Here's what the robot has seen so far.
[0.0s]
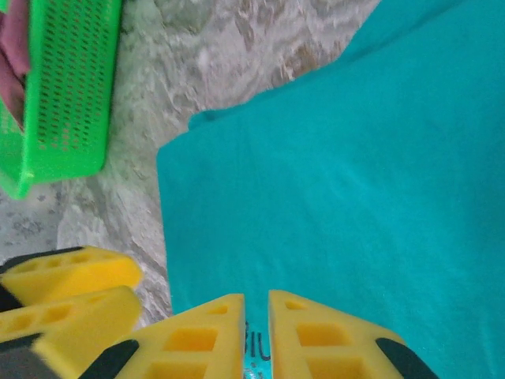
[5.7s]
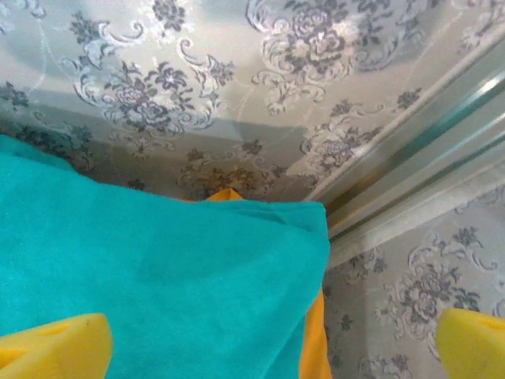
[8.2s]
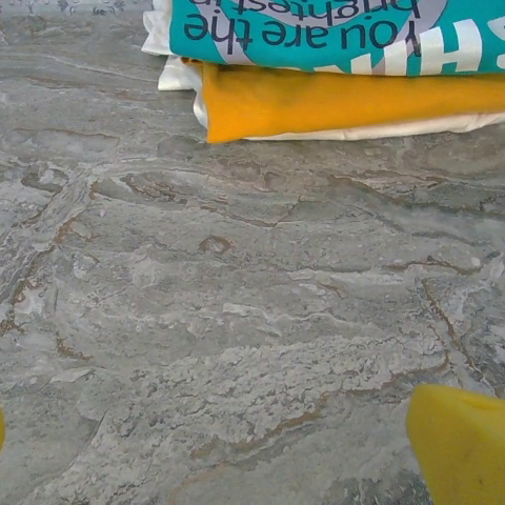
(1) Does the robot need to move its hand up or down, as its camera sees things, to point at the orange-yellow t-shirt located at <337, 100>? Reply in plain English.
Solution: Go up to aim at the orange-yellow t-shirt located at <337, 100>.
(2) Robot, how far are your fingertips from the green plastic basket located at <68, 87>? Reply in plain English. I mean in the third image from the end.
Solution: The gap is 367 mm.
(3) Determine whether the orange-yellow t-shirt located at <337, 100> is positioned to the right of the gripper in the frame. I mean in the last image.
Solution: Yes
